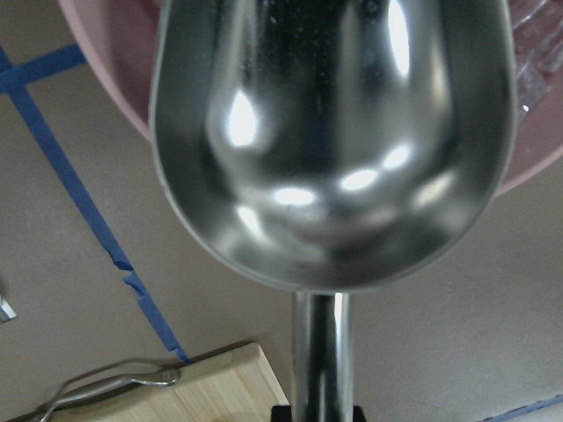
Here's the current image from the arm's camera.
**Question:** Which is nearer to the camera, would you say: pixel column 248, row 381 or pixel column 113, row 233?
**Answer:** Pixel column 113, row 233.

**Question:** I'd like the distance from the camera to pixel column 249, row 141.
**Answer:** Approximately 119 millimetres.

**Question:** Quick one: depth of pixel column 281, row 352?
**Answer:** Approximately 306 millimetres.

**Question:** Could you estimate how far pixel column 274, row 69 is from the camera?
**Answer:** Approximately 119 millimetres.

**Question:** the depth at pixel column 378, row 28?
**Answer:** Approximately 119 millimetres.

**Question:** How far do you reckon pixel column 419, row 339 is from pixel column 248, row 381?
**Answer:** Approximately 135 millimetres.

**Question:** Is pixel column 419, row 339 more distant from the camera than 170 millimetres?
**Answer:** Yes.

